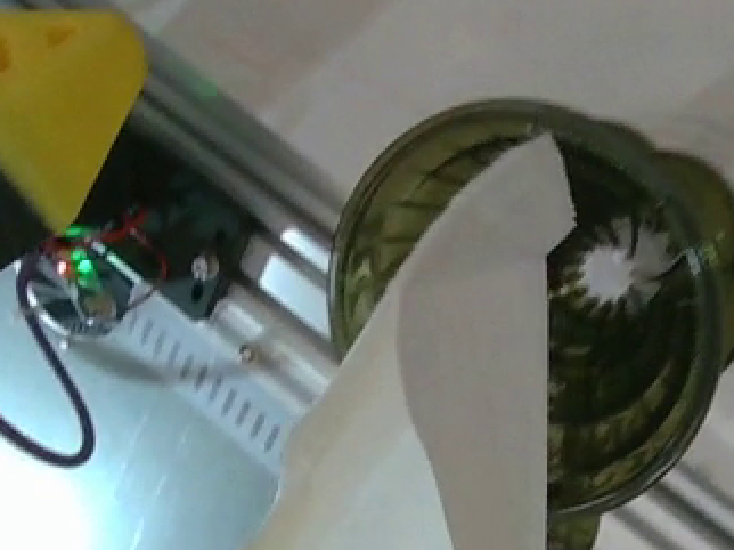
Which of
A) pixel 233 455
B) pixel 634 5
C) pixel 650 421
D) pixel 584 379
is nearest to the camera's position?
pixel 650 421

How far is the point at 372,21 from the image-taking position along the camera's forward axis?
423 mm

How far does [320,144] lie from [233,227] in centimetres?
6.6

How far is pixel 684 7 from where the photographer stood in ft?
1.133

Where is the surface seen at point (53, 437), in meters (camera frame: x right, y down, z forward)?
(-0.196, 0.104, 0.594)

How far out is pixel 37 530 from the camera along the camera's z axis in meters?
0.622

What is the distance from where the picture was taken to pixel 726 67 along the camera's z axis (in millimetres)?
340

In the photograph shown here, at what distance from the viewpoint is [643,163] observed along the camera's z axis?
196 millimetres

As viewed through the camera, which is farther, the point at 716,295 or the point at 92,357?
the point at 92,357

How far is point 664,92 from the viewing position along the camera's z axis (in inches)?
13.95

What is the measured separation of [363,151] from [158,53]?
0.132 meters

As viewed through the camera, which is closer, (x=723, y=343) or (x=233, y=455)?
(x=723, y=343)

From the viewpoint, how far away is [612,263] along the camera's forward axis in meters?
0.280

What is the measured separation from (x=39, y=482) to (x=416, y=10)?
0.399 m

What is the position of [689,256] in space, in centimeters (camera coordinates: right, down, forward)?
(7.2, -0.4, 19.2)

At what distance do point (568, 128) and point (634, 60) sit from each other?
174mm

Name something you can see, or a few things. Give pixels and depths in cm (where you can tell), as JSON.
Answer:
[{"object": "green dripper", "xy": [566, 341], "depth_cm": 27.7}, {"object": "coffee filter", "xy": [452, 409]}]

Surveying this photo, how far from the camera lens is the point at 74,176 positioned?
180 millimetres
